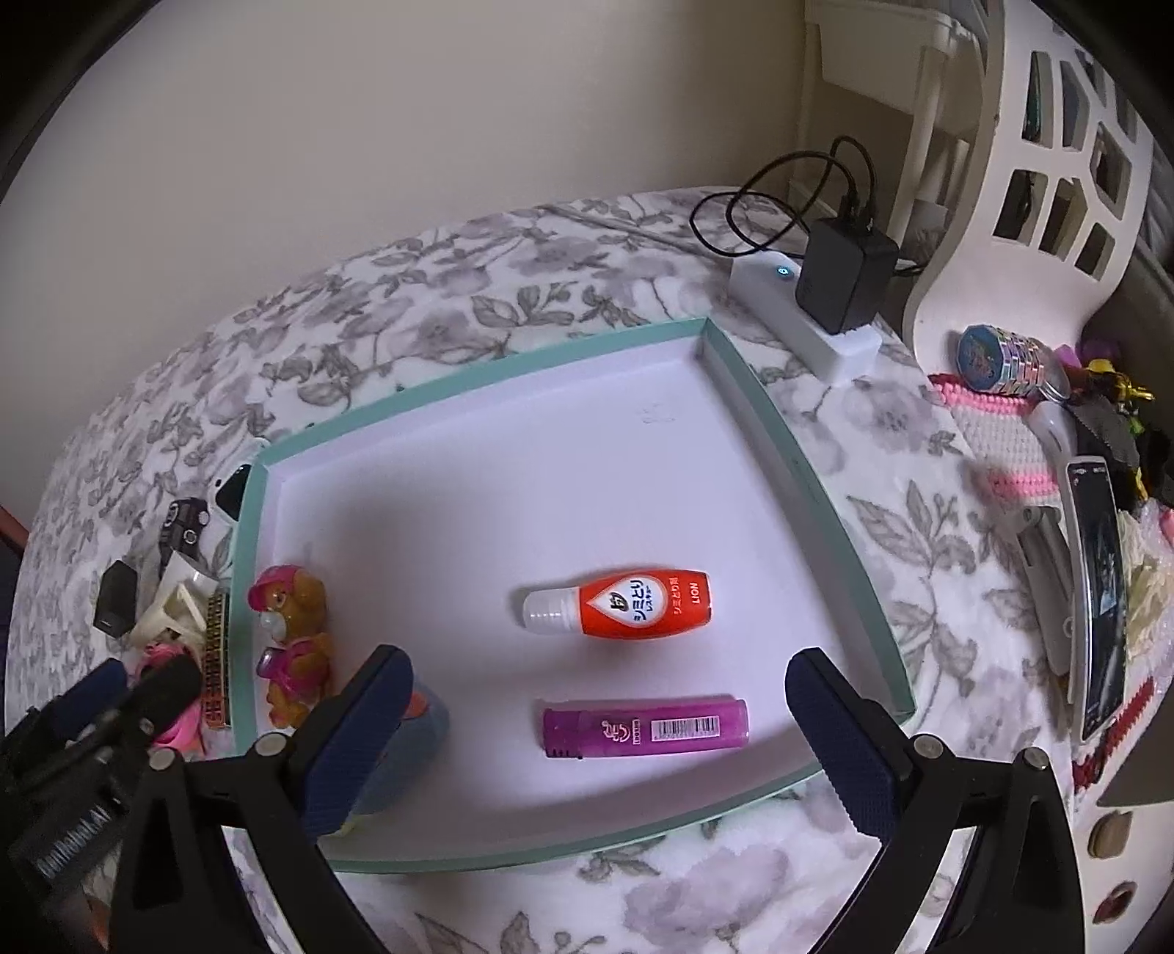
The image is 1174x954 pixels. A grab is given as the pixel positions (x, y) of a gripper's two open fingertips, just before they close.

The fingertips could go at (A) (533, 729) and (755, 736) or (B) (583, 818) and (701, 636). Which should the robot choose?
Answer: A

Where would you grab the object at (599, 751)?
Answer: [[644, 682], [646, 780]]

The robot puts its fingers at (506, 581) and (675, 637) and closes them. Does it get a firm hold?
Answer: No

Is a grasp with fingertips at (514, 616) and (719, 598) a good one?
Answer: Yes

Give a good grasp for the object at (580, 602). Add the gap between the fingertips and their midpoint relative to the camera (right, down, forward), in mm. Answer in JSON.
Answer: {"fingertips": [[614, 560], [620, 669]], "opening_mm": 48, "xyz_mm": [9, 40, 186]}

